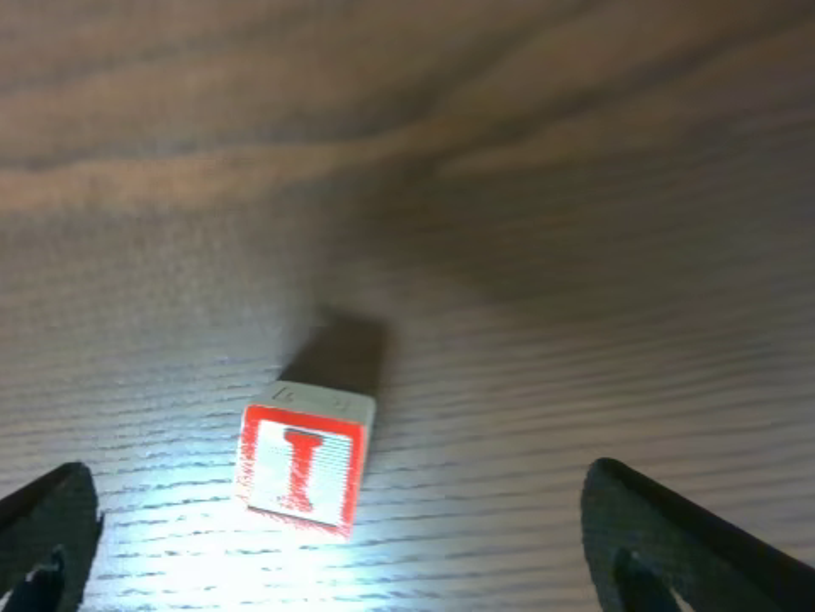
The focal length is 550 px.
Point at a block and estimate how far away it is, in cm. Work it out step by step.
Location: (308, 422)
Endpoints: (240, 448), (362, 472)
Size in the image = sqrt((362 - 240)^2 + (472 - 448)^2) = 124 px
Physical size ≈ 3.0 cm
Depth = focal length * physical size / size in the image = 550 * 3.0 / 124 = 13.3 cm
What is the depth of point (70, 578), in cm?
8.7
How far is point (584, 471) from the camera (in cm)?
15.2
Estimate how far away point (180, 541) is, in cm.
16.9
